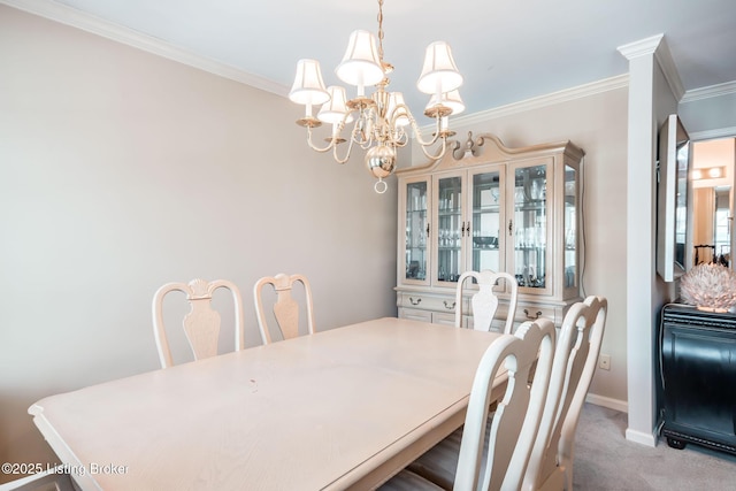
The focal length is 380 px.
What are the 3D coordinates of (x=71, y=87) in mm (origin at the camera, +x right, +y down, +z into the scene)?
(-1503, -800, 1925)

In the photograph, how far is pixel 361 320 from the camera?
3.49 metres

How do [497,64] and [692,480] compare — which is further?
[497,64]

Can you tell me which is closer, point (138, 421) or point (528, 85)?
point (138, 421)

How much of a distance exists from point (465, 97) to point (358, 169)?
1.09m

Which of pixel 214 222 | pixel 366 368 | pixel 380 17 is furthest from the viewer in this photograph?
pixel 214 222

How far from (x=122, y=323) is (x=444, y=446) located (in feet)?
5.88

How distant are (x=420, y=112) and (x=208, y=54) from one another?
1.83m

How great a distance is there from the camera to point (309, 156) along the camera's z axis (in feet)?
10.0

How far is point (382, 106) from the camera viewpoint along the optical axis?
65.2 inches

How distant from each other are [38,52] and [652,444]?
3897mm

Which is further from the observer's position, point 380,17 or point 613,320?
point 613,320

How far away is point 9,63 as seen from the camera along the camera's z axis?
5.75ft

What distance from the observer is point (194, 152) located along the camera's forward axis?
2.38 meters

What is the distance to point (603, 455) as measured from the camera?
2.13 metres

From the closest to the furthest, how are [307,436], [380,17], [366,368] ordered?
[307,436] < [366,368] < [380,17]

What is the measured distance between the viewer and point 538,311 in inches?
109

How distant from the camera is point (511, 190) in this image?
9.55ft

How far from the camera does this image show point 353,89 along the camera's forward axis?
2.88 m

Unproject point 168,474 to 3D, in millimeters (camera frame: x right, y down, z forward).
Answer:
(-403, 462, 766)

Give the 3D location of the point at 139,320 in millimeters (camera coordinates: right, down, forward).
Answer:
(-1290, 422, 2143)

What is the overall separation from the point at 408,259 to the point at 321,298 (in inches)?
36.1

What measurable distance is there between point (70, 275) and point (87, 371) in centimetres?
51
